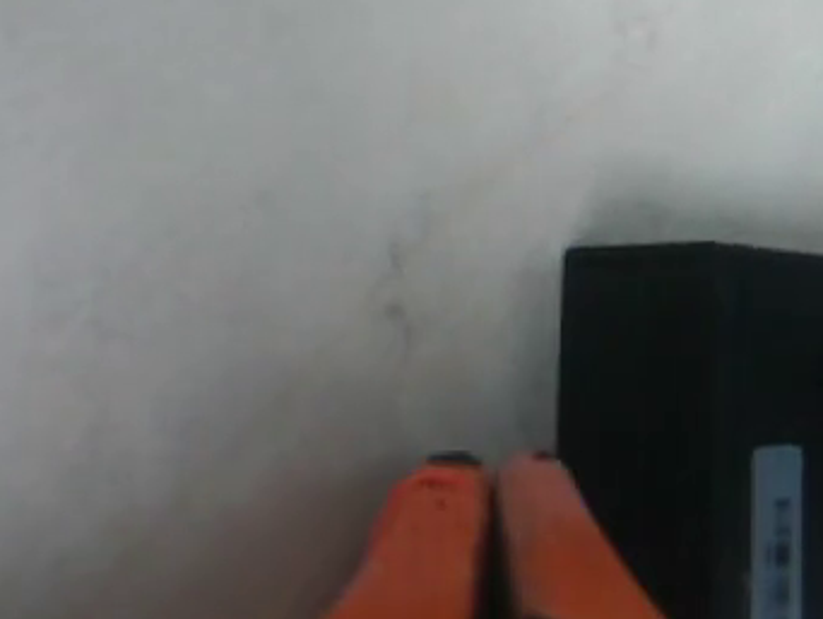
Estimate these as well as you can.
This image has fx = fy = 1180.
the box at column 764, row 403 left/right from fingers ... right: 0.03 meters
